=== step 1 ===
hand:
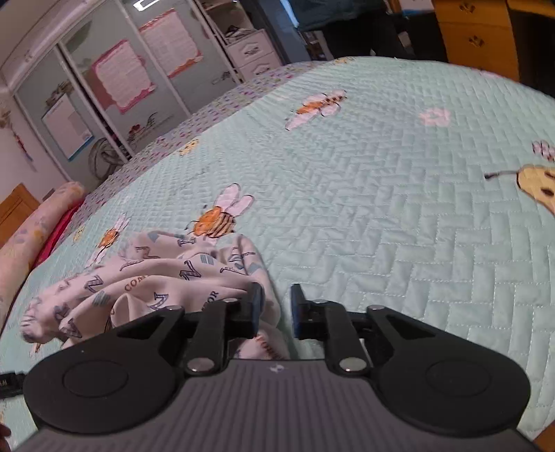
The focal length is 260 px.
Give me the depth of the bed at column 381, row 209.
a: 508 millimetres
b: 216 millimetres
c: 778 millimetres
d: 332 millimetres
b: 216 millimetres
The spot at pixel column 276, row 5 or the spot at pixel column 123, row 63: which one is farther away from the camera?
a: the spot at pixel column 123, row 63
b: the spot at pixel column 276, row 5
b: the spot at pixel column 276, row 5
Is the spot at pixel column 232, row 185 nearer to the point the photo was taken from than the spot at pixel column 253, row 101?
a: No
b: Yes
b: Yes
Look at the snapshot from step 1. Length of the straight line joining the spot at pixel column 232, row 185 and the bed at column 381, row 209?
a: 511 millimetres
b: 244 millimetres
b: 244 millimetres
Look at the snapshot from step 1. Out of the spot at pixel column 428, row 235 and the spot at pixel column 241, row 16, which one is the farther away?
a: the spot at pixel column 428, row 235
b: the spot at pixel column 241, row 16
b: the spot at pixel column 241, row 16
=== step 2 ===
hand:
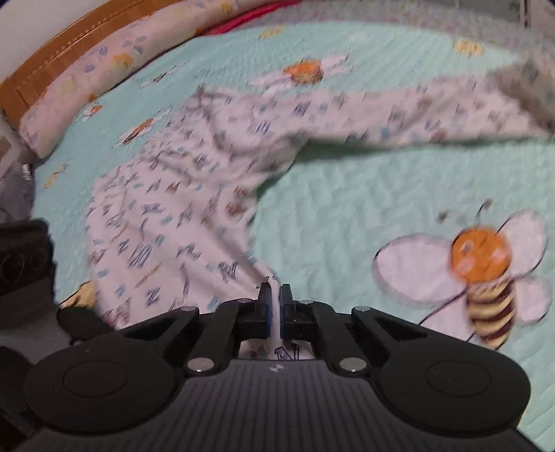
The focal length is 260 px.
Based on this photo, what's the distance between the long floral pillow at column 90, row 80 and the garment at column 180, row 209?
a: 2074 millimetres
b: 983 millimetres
b: 983 millimetres
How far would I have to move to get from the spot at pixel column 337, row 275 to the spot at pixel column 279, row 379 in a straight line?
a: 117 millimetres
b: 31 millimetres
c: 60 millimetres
a: 117 millimetres
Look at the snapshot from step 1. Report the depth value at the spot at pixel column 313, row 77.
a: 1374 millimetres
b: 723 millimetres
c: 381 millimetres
b: 723 millimetres
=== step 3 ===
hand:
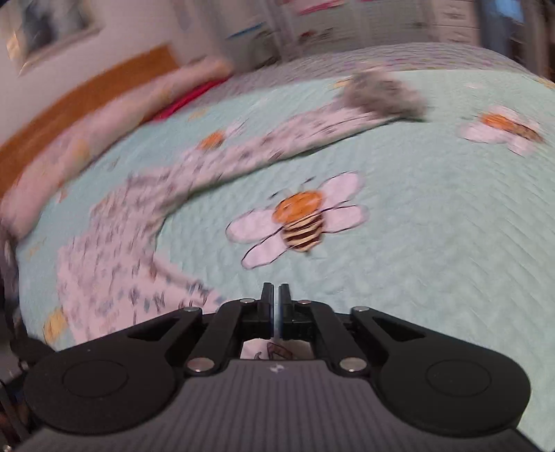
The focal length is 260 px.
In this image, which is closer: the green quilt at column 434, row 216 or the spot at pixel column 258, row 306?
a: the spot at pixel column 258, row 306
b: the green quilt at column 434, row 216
a: the spot at pixel column 258, row 306
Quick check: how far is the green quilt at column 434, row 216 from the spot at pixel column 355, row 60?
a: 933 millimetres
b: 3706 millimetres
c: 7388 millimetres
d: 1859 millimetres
a: 933 millimetres
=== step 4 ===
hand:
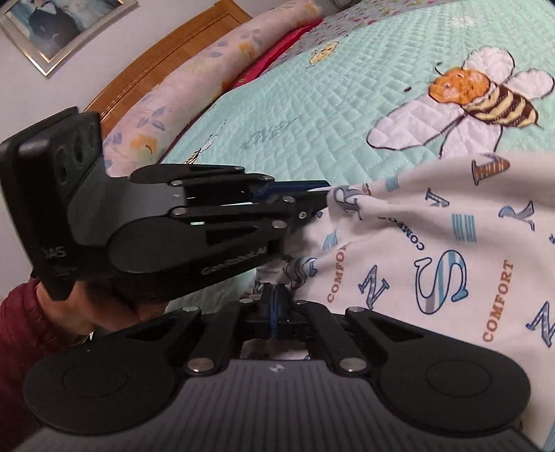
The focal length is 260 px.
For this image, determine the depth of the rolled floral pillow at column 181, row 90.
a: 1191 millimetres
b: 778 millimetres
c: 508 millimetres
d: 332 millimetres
b: 778 millimetres
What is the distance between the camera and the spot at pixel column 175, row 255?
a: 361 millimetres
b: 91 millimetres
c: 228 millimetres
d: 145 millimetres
b: 91 millimetres
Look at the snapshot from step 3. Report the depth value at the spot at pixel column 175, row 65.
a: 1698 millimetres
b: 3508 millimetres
a: 1698 millimetres
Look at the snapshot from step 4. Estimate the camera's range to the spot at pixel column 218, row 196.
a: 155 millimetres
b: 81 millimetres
a: 155 millimetres
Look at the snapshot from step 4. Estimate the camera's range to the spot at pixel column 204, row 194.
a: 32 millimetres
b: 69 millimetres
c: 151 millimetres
c: 151 millimetres
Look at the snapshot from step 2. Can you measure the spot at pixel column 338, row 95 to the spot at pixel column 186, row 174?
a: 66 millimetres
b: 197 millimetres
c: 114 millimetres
b: 197 millimetres
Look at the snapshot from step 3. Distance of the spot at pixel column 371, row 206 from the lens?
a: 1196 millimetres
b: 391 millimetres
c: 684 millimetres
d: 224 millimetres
d: 224 millimetres
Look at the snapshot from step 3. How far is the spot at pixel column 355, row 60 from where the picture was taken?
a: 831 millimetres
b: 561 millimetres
a: 831 millimetres
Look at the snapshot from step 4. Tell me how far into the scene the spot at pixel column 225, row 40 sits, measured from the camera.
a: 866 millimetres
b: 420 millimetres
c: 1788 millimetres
a: 866 millimetres
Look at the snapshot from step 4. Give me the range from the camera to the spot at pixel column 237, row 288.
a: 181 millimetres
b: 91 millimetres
a: 181 millimetres
